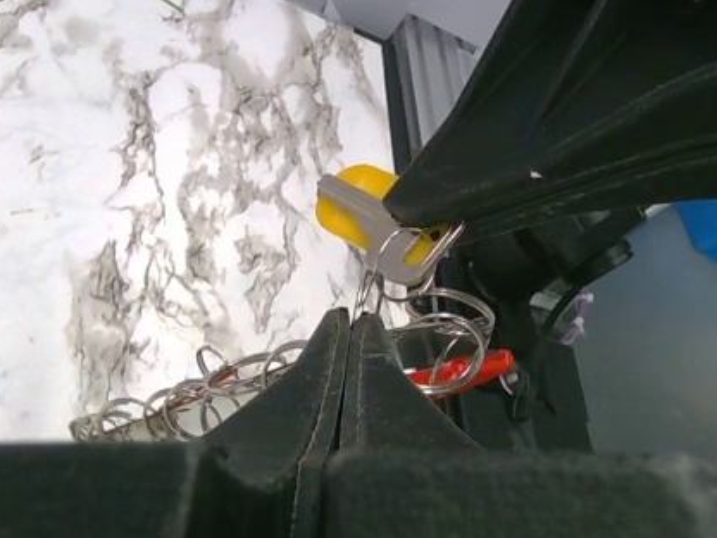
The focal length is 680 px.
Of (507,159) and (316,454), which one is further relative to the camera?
(507,159)

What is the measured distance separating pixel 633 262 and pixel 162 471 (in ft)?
2.34

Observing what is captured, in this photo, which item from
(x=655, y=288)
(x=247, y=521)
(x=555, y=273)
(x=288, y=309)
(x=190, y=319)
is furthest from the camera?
(x=655, y=288)

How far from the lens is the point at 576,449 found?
50.3cm

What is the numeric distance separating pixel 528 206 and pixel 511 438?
1.173ft

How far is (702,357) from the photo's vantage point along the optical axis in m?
0.67

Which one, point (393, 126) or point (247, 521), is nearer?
point (247, 521)

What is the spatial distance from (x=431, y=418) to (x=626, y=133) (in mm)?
79

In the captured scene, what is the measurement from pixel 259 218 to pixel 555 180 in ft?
1.09

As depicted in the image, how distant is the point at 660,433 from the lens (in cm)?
56.8

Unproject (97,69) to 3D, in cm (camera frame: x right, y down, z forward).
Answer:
(-17.3, -13.2, 44.7)

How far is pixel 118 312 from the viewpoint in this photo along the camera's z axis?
0.37m

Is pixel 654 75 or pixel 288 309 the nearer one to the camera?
pixel 654 75

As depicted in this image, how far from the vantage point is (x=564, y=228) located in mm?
447

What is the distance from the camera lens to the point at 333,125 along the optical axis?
54.7 cm

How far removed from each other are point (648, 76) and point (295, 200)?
35.7 centimetres

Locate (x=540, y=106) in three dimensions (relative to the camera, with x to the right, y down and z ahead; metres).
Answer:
(0.041, -0.037, 0.150)

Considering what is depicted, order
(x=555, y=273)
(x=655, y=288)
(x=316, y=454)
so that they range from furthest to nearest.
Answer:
(x=655, y=288)
(x=555, y=273)
(x=316, y=454)

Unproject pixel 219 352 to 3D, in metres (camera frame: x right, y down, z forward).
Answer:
(-0.079, 0.048, 0.392)

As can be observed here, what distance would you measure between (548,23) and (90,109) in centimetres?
34.3

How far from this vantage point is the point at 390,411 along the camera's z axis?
9.0cm

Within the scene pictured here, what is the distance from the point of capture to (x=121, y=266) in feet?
1.27

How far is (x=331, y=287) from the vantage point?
460 mm
